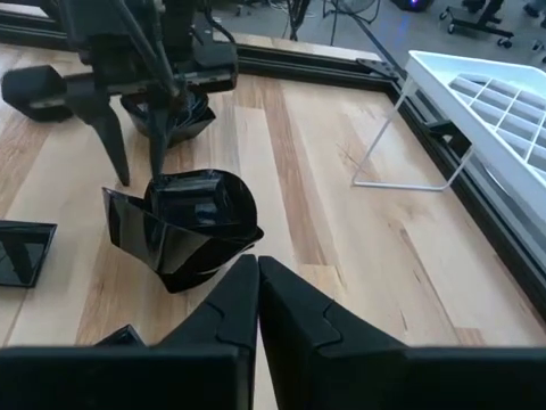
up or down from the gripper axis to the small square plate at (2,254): down
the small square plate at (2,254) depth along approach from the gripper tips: 0.16 m
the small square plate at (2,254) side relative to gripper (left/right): left
